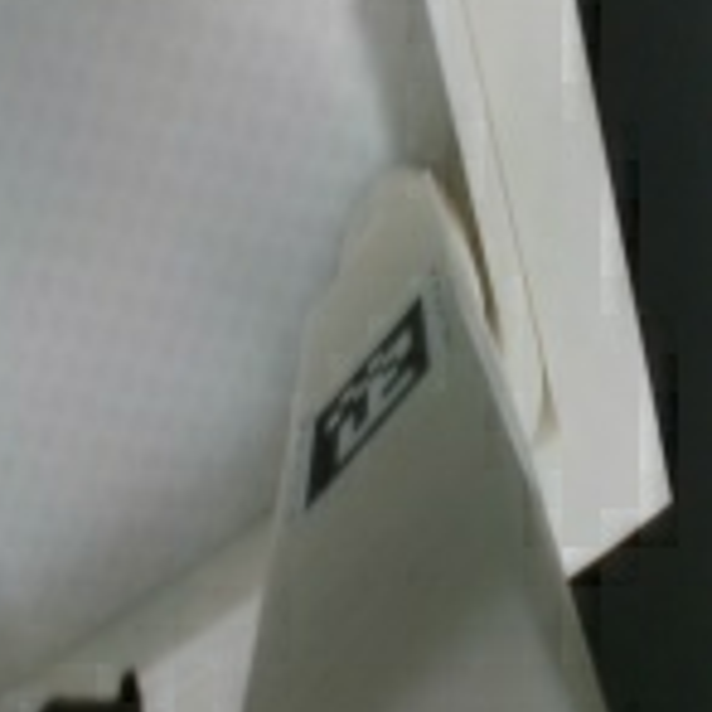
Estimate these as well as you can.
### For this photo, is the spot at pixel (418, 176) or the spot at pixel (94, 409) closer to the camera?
spot at pixel (418, 176)

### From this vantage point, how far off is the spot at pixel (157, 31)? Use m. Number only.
0.185

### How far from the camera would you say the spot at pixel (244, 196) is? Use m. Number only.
0.191

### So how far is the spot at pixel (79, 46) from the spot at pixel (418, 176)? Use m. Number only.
0.082

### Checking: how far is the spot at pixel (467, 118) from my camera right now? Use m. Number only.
0.159

